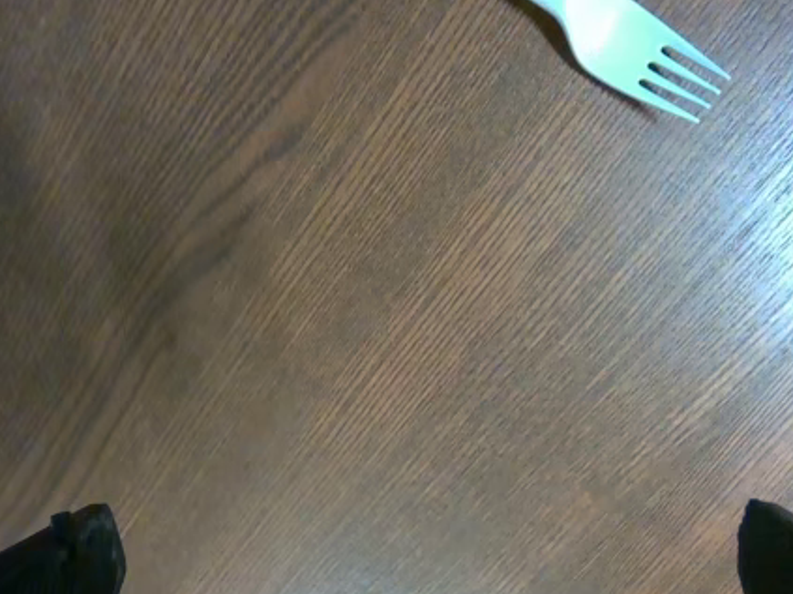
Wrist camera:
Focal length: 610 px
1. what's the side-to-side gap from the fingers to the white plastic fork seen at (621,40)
Right: 69 millimeters
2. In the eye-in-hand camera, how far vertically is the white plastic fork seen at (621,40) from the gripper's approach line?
Up: 71 millimeters
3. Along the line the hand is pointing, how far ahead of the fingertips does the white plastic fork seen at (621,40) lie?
About 154 millimeters
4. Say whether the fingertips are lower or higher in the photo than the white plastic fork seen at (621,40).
Lower
